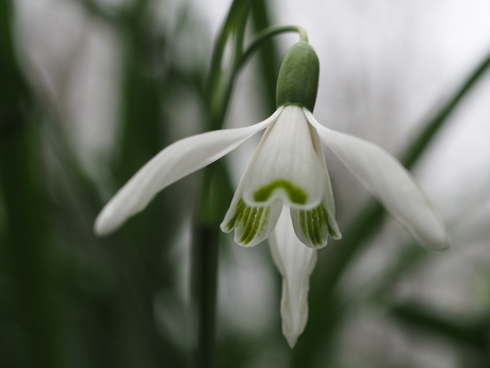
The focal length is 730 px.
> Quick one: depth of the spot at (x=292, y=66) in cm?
8.1
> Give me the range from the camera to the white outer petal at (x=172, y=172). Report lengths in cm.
6.9
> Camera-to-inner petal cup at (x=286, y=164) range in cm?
7.3
